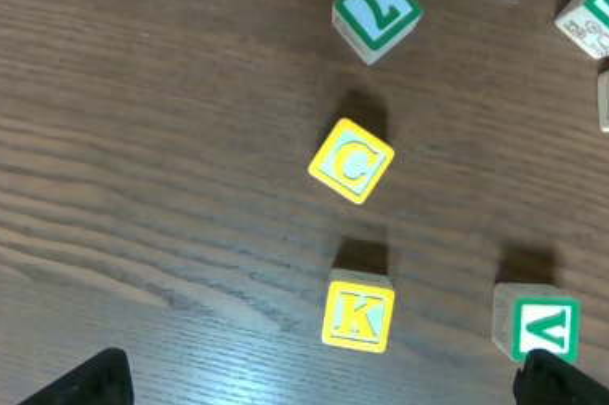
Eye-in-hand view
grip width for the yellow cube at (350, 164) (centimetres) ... 3.0
